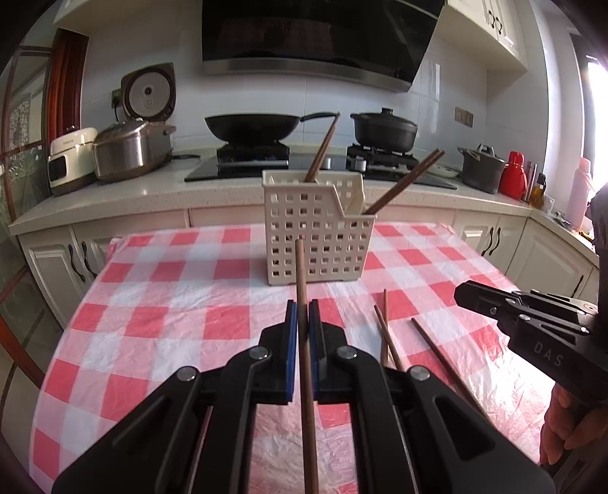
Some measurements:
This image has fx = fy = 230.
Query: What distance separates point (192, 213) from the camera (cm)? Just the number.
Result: 47.2
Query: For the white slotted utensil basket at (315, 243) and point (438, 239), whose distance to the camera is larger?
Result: point (438, 239)
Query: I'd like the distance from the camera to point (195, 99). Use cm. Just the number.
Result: 77.9
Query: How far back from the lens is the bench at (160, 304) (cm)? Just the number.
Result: 27.6
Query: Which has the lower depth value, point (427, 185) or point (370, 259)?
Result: point (370, 259)
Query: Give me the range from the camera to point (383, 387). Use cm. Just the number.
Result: 6.2
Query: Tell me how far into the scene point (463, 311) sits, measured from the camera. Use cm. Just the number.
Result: 28.9
